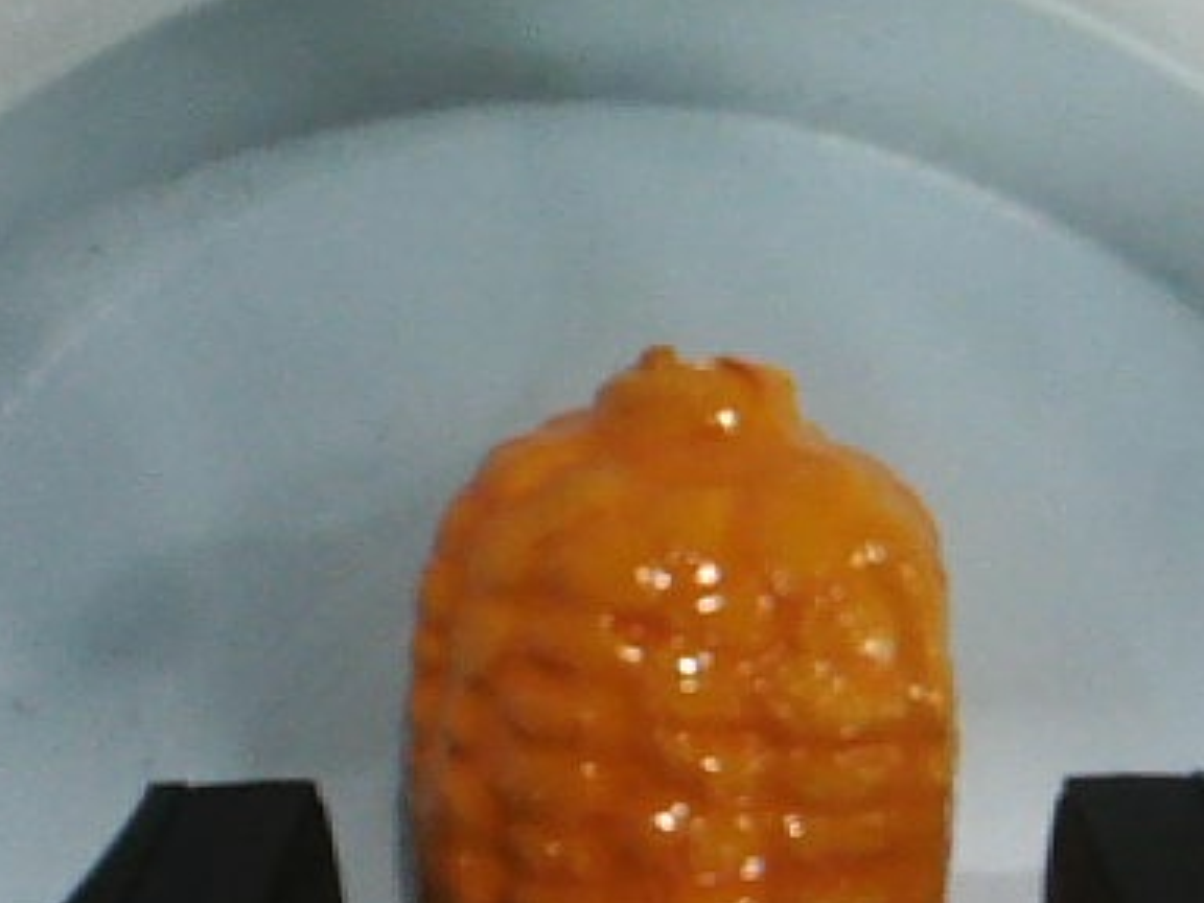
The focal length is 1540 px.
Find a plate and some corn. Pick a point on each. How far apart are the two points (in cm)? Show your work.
Plate: at (48, 522), depth ≈ 13.9 cm
Corn: at (681, 738), depth ≈ 10.4 cm
Offset in the image plane ≈ 5.8 cm
Depth offset = 13.9 - 10.4 = 3.5 cm
Distance = √(offset in the image plane² + depth offset²) = √(5.8² + 3.5²) = 6.8 cm
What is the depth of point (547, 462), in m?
0.112
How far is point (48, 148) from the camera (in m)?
0.136
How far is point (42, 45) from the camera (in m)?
0.137
